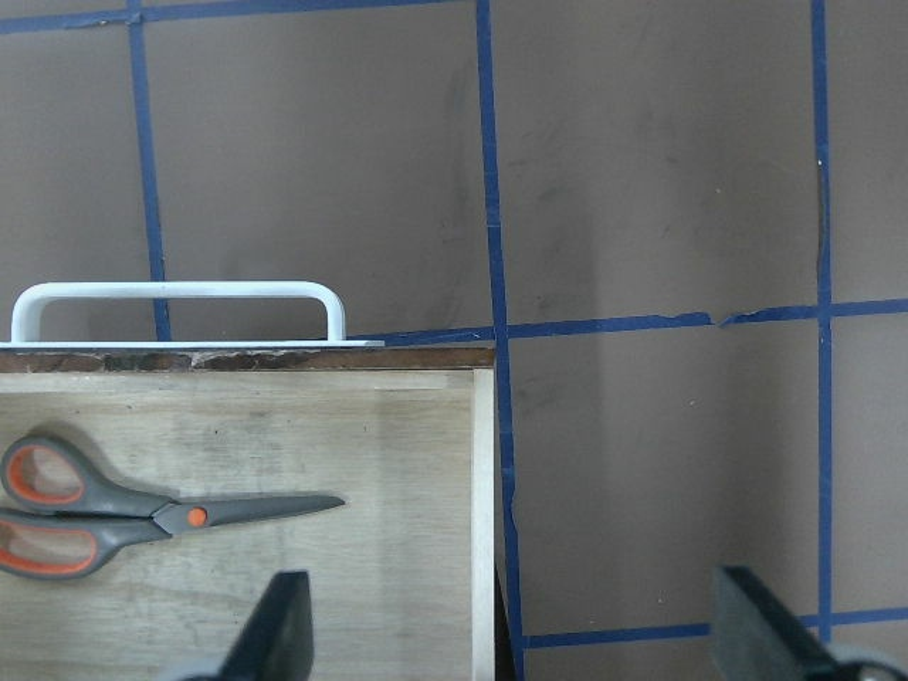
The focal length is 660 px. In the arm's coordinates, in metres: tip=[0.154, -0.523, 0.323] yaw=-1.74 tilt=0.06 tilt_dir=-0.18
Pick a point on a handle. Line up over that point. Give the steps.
Handle: pixel (33, 301)
Spot straight below the gripper: (482, 444)
Offset right in the image ≈ -0.227 m
Offset up in the image ≈ 0.076 m
Image right, in the arm's axes = (cos(yaw), sin(yaw)) = (cos(-1.74), sin(-1.74)) = (-0.168, -0.986)
Image up, in the arm's axes = (-sin(yaw), cos(yaw)) = (0.986, -0.168)
Move = offset right × image right + offset up × image up = -0.227 × (-0.168, -0.986) + 0.076 × (0.986, -0.168) = (0.113, 0.211) m
New position = tip + move = (0.154, -0.523) + (0.113, 0.211) = (0.267, -0.312) m
Length of the move = √(0.113² + 0.211²) = 0.239 m
Lined up before the move (within 0.02 m)? 0.239 ≥ 0.02, so no
